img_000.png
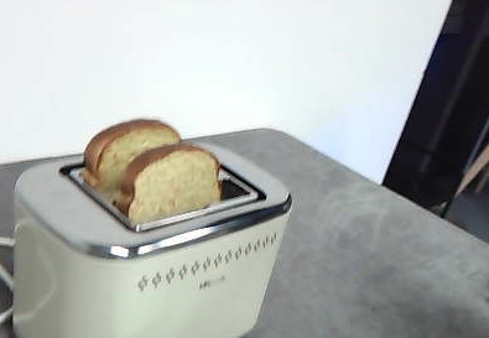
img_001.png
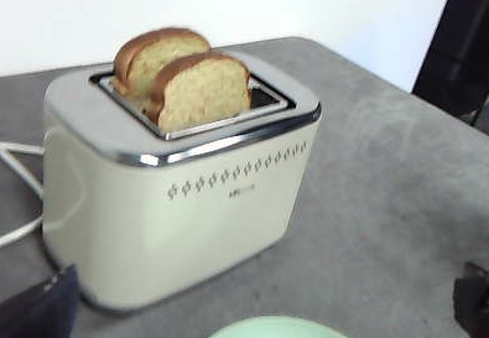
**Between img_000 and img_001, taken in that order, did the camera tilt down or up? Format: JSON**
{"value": "down"}

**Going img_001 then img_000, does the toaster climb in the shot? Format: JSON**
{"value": "no"}

